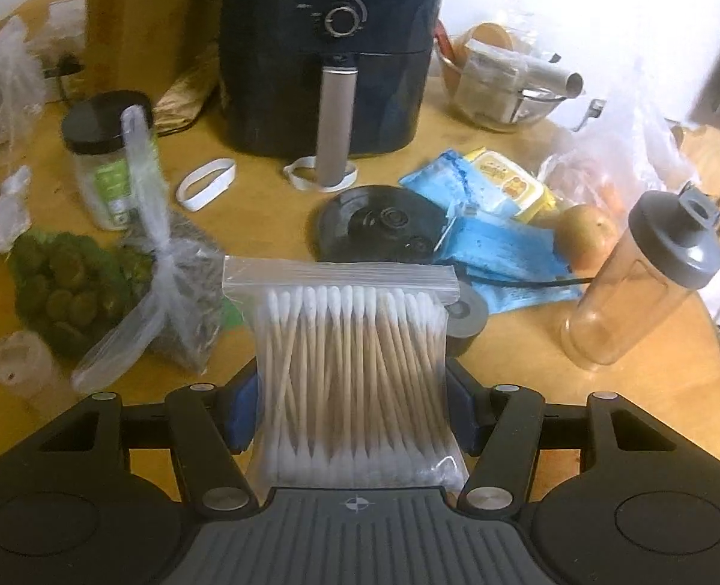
Q1. Which is nearer to us in this shot, the black air fryer at (329, 38) or the grey lid at (678, 242)?
A1. It looks like the grey lid is nearer.

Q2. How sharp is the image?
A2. Slightly soft and grainy

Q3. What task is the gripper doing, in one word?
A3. Grasping

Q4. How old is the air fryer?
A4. I can't tell its age from the photo.

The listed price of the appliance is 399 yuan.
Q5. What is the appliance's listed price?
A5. The listed price is 399 yuan.

